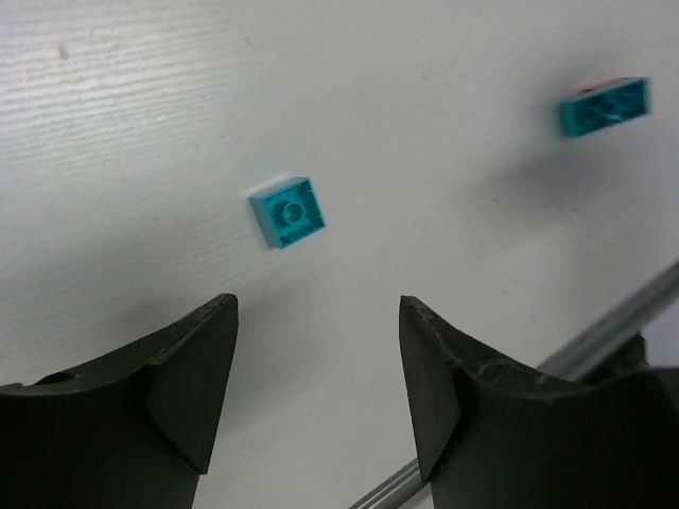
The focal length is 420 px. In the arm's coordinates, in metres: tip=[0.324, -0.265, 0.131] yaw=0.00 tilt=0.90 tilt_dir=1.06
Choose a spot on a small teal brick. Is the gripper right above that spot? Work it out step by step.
Small teal brick: at (288, 211)
Spot straight below the gripper: (222, 264)
Offset right in the image ≈ 0.036 m
Offset up in the image ≈ 0.032 m
Image right, in the arm's axes = (cos(yaw), sin(yaw)) = (cos(0.00), sin(0.00)) = (1.000, 0.000)
Image up, in the arm's axes = (-sin(yaw), cos(yaw)) = (0.000, 1.000)
Move = offset right × image right + offset up × image up = 0.036 × (1.000, 0.000) + 0.032 × (0.000, 1.000) = (0.036, 0.032) m
New position = tip + move = (0.324, -0.265) + (0.036, 0.032) = (0.360, -0.233) m
Distance to move = √(0.036² + 0.032²) = 0.048 m
Lined up (within 0.02 m)? 0.048 ≥ 0.02, so no
